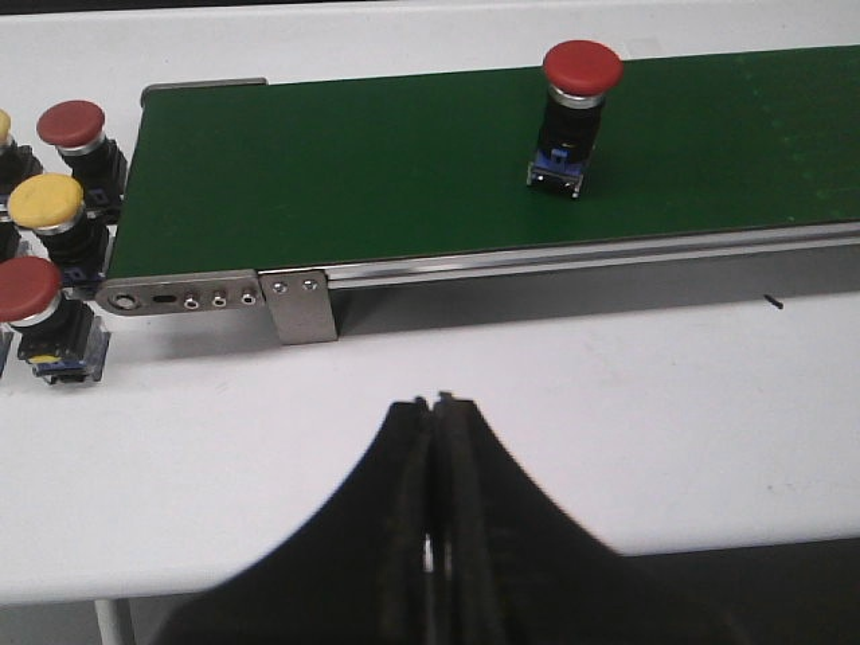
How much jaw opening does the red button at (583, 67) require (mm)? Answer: 38
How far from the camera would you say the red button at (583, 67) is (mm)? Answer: 317
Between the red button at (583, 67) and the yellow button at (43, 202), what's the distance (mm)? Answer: 293
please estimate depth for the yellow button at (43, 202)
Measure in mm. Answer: 361
